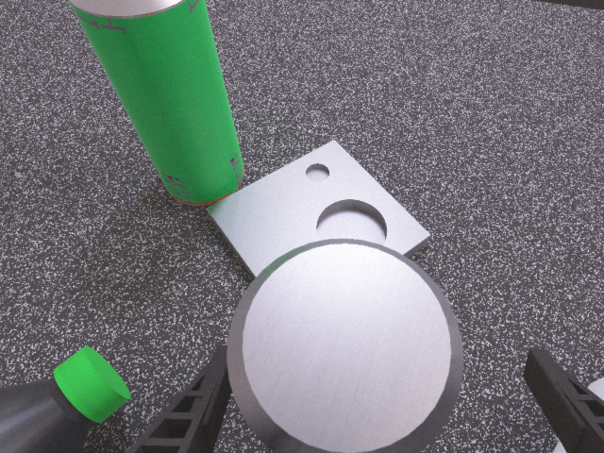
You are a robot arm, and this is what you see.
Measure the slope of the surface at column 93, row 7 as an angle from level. ~45°
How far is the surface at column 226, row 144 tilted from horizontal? ~90°
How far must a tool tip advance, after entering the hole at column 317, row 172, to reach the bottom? ~5 mm
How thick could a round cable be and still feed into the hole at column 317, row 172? ~16 mm
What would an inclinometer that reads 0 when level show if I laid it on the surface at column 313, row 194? ~0°
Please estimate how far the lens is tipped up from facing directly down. ~32°
